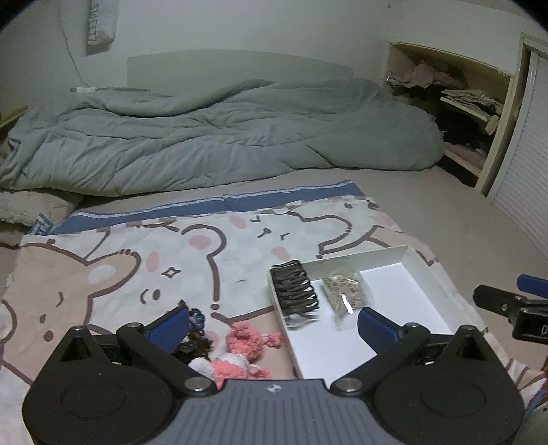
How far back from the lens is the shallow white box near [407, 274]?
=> 0.500 meters.
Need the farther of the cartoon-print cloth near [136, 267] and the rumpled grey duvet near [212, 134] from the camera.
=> The rumpled grey duvet.
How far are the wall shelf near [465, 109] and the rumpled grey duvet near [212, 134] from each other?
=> 1.136 meters.
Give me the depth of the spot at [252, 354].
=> 0.327 meters.
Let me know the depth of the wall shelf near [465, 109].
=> 0.802 meters.
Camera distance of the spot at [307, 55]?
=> 1.021 meters.
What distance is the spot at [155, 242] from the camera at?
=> 0.495 meters.
